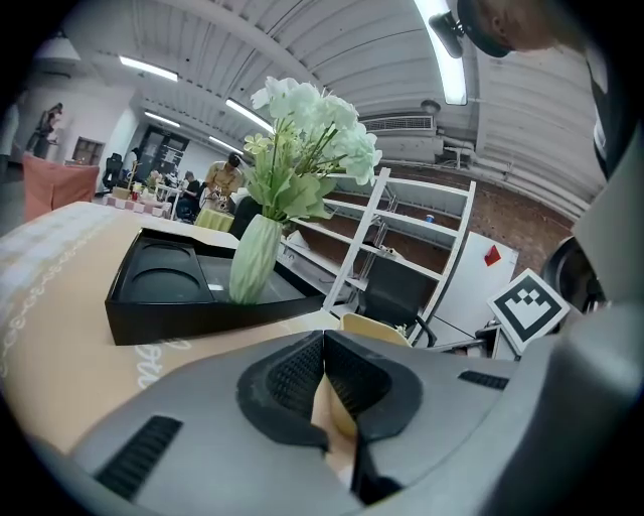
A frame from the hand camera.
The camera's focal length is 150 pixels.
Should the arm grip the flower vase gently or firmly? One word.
Gently

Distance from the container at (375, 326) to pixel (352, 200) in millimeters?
about 2646 mm

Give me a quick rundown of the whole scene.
A gripper is reaching over a cloth-covered table in a large indoor workspace with a corrugated ceiling and strip lights. White shelving and a black chair stand behind the table, and several people are in the background. Another person is close by at the upper right, wearing a dark cap.

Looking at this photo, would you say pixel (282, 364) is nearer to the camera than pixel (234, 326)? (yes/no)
yes

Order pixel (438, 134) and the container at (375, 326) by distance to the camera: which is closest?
the container at (375, 326)

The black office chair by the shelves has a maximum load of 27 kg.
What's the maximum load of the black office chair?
27 kg

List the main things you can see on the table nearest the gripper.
Black tray, vase with flowers, tablecloth

